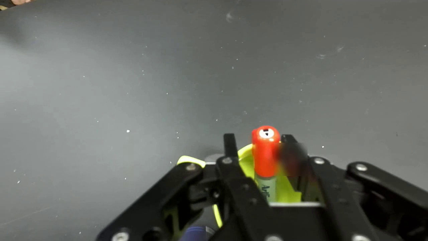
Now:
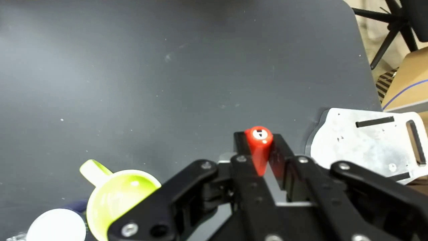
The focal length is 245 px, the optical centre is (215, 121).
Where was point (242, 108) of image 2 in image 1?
[347, 50]
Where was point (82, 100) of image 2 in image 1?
[145, 99]
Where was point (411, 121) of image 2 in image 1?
out of view
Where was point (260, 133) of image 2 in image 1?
moved
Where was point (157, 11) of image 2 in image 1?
out of view
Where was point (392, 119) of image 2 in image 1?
out of view
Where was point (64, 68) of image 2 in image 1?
[113, 68]
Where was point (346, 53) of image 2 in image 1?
out of view
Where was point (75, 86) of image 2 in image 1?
[132, 85]
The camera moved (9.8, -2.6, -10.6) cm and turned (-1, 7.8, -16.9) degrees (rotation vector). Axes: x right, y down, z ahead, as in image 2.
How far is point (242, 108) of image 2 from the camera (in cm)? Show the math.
Match in image 1: (347, 50)
Lens distortion: small
Corrected for the turn = (347, 50) rotated by (1, -7.8, 16.9) degrees = (322, 84)
Parallax in x = 322 - 242 = 80 px
Pixels from centre = 322 - 215 = 107 px
Depth = (focal length · move right - pixels from centre · move ahead) / parallax = (245 · 9.8 - 107 · (-10.6)) / 80 = (2401 - (-1134.2)) / 80 = 3535.2 / 80 = 44.2 cm
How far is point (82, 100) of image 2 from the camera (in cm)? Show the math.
Match in image 1: (145, 99)
Lens distortion: small
Corrected for the turn = (145, 99) rotated by (1, -7.8, 16.9) degrees = (118, 68)
Parallax in x = 118 - 82 = 36 px
Pixels from centre = 118 - 215 = -97 px
Depth = (focal length · move right - pixels from centre · move ahead) / parallax = (245 · 9.8 - (-97) · (-10.6)) / 36 = (2401 - 1028.2) / 36 = 1372.8 / 36 = 38.1 cm
